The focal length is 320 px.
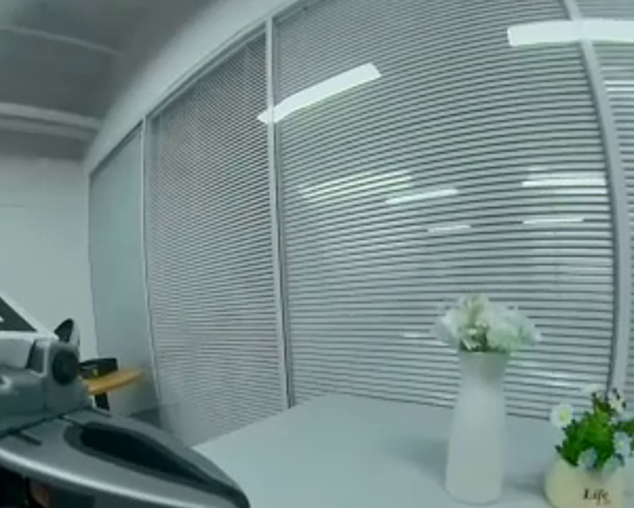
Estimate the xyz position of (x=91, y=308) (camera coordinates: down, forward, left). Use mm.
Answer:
(374, 2564, 2065)

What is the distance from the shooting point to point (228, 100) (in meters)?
1.615

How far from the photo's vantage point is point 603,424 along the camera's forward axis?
0.298 meters

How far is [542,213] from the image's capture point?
2.618 feet

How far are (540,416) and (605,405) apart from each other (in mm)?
479

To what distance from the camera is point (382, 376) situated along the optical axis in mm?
987

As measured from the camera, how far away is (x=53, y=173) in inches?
103.94

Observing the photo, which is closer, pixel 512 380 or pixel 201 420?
pixel 512 380

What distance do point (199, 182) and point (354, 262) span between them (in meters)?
1.015

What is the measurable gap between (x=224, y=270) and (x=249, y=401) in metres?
0.623

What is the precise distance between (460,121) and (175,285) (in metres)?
1.544

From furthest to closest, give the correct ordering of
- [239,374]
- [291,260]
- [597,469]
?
[239,374], [291,260], [597,469]

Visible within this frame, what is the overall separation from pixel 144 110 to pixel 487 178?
2180 mm

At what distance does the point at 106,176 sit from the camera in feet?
8.234

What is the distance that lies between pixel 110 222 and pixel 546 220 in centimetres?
273.4

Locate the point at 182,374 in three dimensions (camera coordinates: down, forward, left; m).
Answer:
(0.647, 1.643, 0.784)

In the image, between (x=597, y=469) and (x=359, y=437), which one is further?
(x=359, y=437)

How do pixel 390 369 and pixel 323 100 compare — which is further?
pixel 323 100

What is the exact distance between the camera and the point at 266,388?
4.139ft

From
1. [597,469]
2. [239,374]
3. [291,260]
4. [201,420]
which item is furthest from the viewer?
[201,420]

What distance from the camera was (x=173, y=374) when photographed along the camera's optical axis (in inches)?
66.98

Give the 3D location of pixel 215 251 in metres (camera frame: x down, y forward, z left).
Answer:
(-0.024, 1.535, 0.484)

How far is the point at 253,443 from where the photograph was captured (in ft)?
2.050
